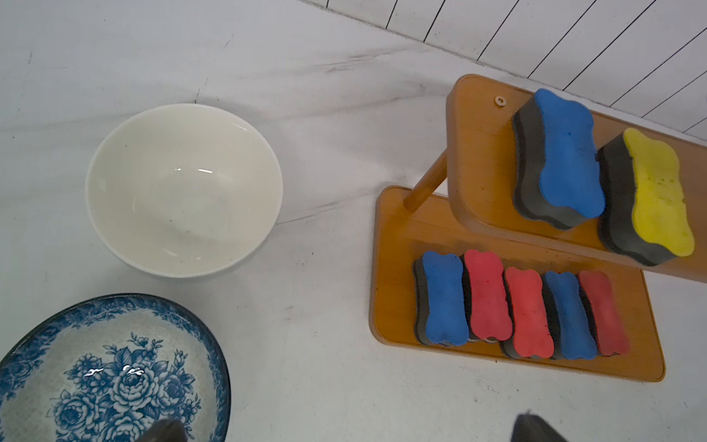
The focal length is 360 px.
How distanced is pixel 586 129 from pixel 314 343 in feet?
0.718

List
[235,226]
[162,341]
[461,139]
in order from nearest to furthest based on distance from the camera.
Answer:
[461,139]
[162,341]
[235,226]

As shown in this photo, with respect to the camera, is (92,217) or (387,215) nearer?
(92,217)

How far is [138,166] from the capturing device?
0.251 metres

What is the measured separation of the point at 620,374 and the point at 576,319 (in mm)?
78

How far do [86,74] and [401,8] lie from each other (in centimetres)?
33.4

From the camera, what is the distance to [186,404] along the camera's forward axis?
0.224 metres

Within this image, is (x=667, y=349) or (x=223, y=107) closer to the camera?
(x=223, y=107)

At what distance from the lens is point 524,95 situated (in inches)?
9.10

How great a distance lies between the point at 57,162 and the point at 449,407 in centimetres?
35.3

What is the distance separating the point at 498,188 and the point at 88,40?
14.24 inches

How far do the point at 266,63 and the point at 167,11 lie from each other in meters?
0.107

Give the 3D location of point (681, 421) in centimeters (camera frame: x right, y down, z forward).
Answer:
(30.5, 17.6, 34.8)

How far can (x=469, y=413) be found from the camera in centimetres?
29.1

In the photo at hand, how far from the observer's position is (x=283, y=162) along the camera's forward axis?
327 mm

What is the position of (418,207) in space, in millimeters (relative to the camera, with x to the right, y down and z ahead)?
(58, -11, 331)

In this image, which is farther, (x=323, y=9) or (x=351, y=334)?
(x=323, y=9)

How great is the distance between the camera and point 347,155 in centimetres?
35.0

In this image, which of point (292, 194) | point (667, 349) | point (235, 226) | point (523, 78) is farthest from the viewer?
point (523, 78)

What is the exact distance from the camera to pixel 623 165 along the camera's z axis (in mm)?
190

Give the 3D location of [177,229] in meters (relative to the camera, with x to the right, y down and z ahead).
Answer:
(-0.135, 0.006, 0.271)

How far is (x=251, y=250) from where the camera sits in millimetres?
228

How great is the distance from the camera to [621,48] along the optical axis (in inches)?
18.10
